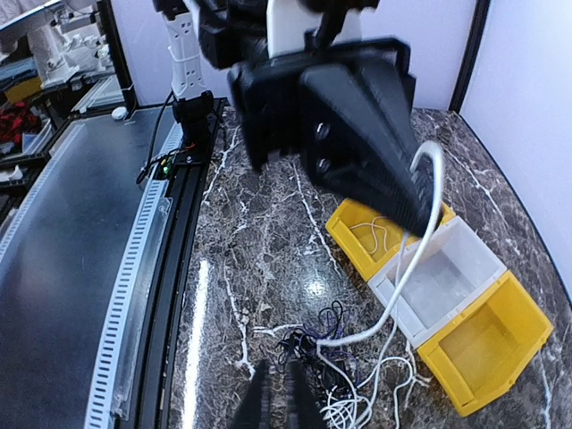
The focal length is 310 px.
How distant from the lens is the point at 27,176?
0.646 m

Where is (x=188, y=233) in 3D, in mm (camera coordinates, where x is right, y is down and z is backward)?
(-158, 33, -526)

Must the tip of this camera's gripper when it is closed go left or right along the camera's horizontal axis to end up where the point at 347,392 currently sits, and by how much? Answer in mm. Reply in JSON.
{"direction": "right", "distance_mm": 18}

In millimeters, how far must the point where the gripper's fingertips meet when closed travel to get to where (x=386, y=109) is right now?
105

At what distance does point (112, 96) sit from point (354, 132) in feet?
3.494

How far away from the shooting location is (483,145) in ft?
2.376

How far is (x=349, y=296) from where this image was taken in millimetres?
440

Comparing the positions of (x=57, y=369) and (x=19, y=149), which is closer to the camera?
(x=57, y=369)

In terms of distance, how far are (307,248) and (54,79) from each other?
1.335 meters

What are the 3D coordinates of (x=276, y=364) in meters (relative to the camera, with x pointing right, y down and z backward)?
(-0.001, 0.198, -0.377)

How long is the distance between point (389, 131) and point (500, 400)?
45.7cm

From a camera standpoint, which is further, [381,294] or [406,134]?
[381,294]

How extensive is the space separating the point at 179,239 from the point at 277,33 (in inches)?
17.38

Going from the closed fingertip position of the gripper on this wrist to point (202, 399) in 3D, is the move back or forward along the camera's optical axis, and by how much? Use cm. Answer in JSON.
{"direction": "back", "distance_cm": 2.7}

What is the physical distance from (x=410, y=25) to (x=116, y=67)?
2.712 ft

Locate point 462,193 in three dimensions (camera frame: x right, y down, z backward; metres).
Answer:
(0.396, -0.047, -0.575)

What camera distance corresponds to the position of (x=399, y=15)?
0.651 meters

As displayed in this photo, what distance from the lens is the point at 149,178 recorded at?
62.0 cm

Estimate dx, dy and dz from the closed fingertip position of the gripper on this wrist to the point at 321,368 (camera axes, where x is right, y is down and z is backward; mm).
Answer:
(57, 151, -275)

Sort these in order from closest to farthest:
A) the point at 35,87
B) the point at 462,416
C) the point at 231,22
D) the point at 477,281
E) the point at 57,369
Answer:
the point at 231,22
the point at 462,416
the point at 57,369
the point at 477,281
the point at 35,87

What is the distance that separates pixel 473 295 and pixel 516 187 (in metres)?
0.453

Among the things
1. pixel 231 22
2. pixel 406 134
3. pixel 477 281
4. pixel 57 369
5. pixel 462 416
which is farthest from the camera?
pixel 477 281

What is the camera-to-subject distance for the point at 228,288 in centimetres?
45.3

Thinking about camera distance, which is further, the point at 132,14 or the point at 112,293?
the point at 132,14

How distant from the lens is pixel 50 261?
0.479 m

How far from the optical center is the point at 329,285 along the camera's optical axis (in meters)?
0.453

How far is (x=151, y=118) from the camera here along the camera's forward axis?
0.786 m
